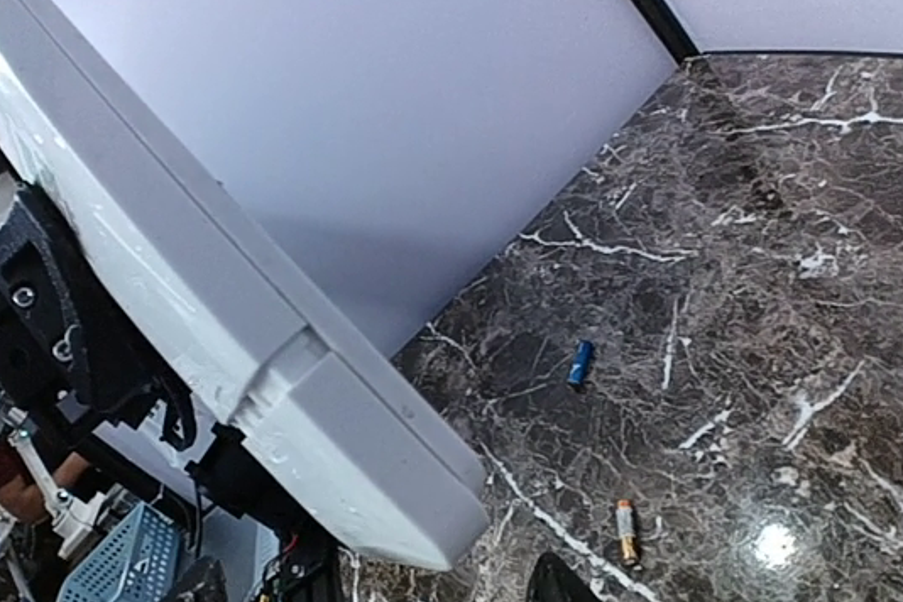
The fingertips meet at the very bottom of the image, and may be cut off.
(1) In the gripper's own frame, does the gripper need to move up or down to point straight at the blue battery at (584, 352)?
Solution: It's down.
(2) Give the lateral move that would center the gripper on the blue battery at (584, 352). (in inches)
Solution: 7in to the right or so.
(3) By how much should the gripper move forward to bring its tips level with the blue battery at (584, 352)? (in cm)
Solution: Around 33cm to go.
